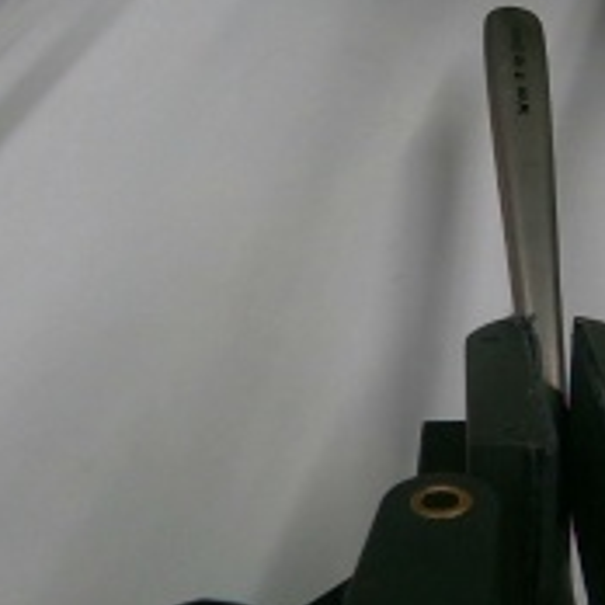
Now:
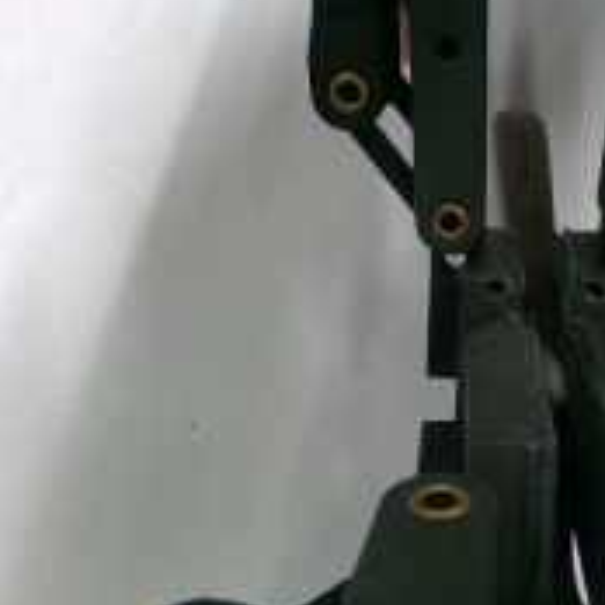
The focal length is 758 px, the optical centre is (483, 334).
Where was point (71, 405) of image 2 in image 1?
[299, 233]
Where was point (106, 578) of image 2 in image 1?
[309, 379]
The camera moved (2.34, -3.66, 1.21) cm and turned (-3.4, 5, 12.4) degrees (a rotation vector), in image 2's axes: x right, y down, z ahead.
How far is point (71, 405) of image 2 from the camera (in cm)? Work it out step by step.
Same point in image 1: (299, 233)
Lens distortion: small
Without the rotation = (299, 233) rotated by (3.4, -5, -12.4) degrees = (203, 235)
Disparity in y = 235 - 405 = -170 px
Pixels from centre = 235 - 334 = -99 px
Depth = (focal length × move down - pixels from centre × move ahead) / disparity = (758 × (-3.66) - (-99) × 1.21) / (-170) = (-2774.28 - (-119.79)) / (-170) = -2654.49 / (-170) = 15.6 cm
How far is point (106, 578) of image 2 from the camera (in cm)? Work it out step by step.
Same point in image 1: (309, 379)
Lens distortion: small
Without the rotation = (309, 379) rotated by (3.4, -5, -12.4) degrees = (248, 379)
Disparity in y = 379 - 578 = -199 px
Pixels from centre = 379 - 334 = 45 px
Depth = (focal length × move down - pixels from centre × move ahead) / disparity = (758 × (-3.66) - 45 × 1.21) / (-199) = (-2774.28 - 54.45) / (-199) = -2828.73 / (-199) = 14.2 cm
